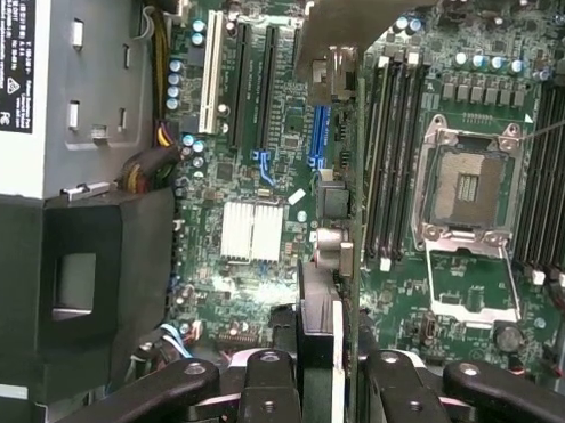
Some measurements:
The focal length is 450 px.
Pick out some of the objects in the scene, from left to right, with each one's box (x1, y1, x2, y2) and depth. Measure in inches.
white expansion slot: [199, 11, 225, 133]; 12.5 in
black memory slot: [229, 23, 252, 149]; 12.7 in
black memory slot: [256, 26, 279, 149]; 12.7 in
black memory slot: [364, 65, 398, 257]; 13.3 in
black memory slot: [372, 65, 407, 257]; 13.0 in
black memory slot: [387, 67, 423, 260]; 13.2 in
silver CPU socket: [412, 114, 524, 325]; 13.2 in
black memory slot: [515, 89, 555, 262]; 13.3 in

